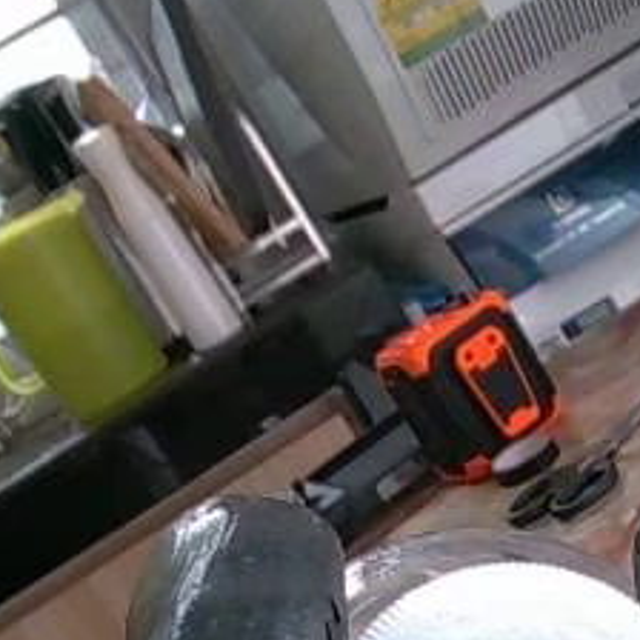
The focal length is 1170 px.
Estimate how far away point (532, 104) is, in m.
1.005
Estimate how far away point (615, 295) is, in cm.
103.6
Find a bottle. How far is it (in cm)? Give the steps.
Pixel: (181, 278)
Edges: (80, 141), (225, 339)
Size in the image = √((225 - 80)² + (339 - 141)²) = 245 px
Real size ≈ 22.0 cm
Distance = focal length × real size / size in the image = 1170 × 22.0 / 245 = 105.1 cm
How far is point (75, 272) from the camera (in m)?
1.100
